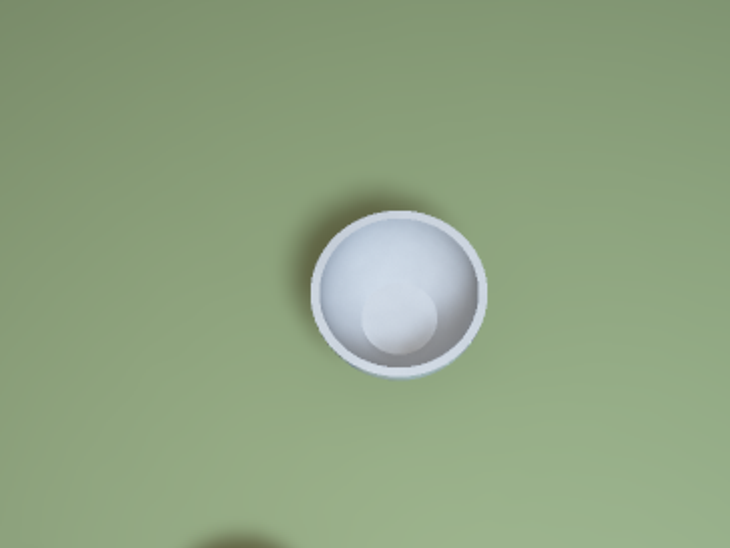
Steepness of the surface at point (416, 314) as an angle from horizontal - 0 deg
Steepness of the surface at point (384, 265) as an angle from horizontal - 51 deg
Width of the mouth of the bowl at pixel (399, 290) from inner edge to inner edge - 88mm
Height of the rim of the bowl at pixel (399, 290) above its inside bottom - 43mm
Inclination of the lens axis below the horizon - 68 deg
